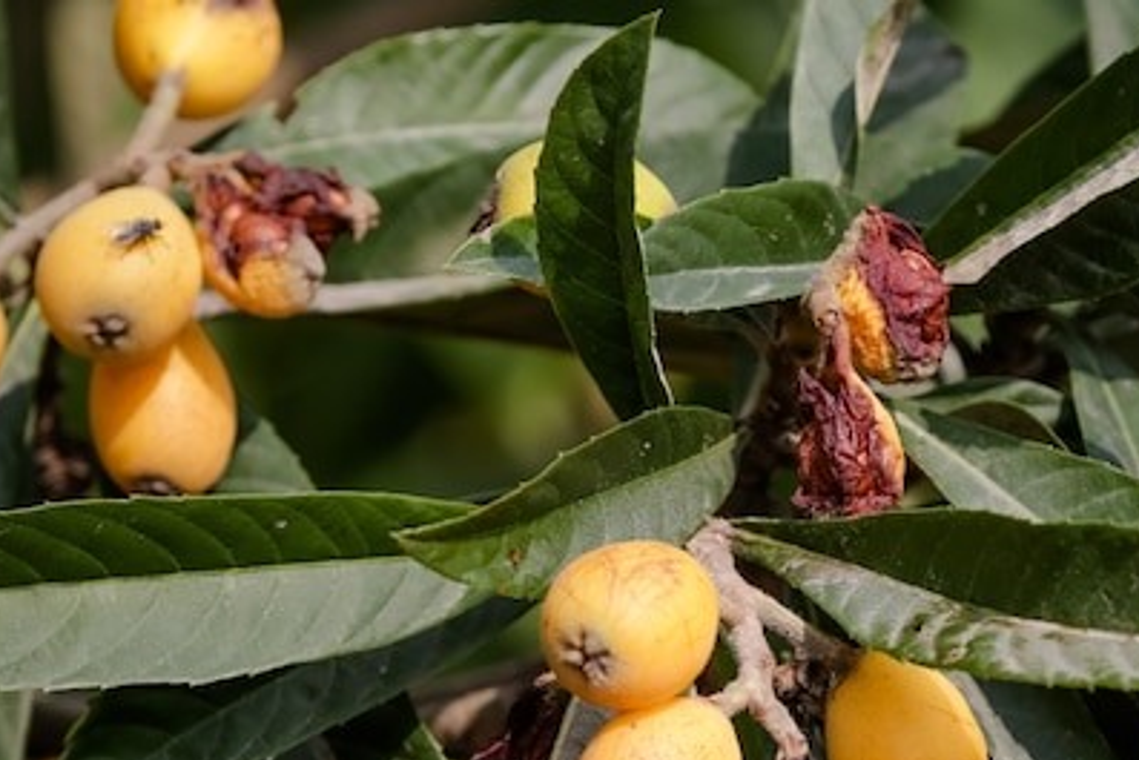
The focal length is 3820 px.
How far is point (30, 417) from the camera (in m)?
0.89
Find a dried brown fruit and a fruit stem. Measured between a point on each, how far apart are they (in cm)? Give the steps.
Dried brown fruit: pixel (844, 440), depth ≈ 74.7 cm
Fruit stem: pixel (750, 643), depth ≈ 73.3 cm
Offset across the image ≈ 4.4 cm
Depth offset = 74.7 − 73.3 = 1.4 cm
Total distance = √(offset across the image² + depth offset²) = √(4.4² + 1.4²) = 4.6 cm
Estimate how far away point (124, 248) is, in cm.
81.6
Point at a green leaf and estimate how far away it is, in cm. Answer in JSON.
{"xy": [1074, 603], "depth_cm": 69.4}
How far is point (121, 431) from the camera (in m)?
0.84
